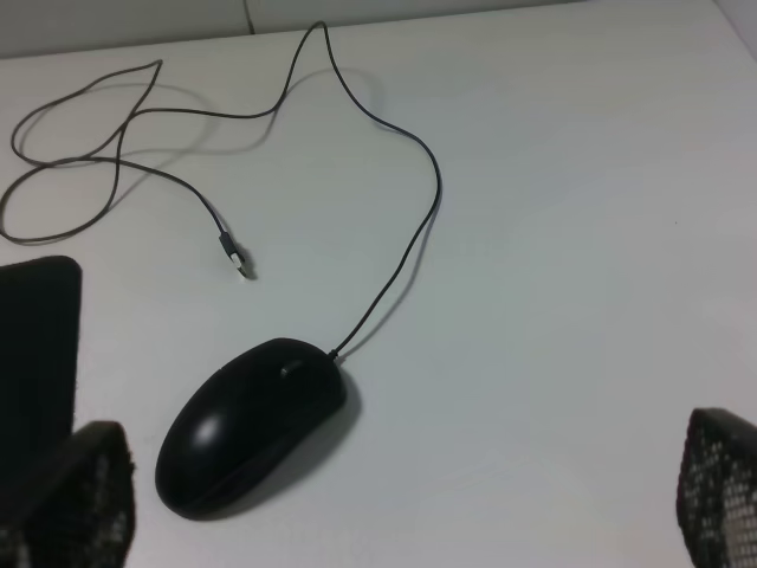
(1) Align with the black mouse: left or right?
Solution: Left.
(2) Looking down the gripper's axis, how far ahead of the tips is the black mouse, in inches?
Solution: 8.7 inches.
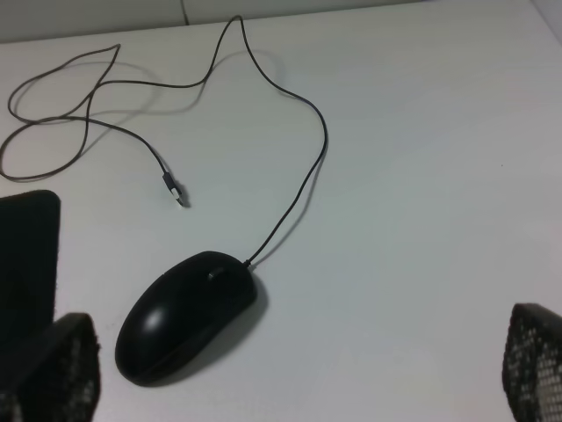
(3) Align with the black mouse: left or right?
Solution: Left.
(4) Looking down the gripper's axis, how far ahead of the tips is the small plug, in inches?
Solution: 14.0 inches.
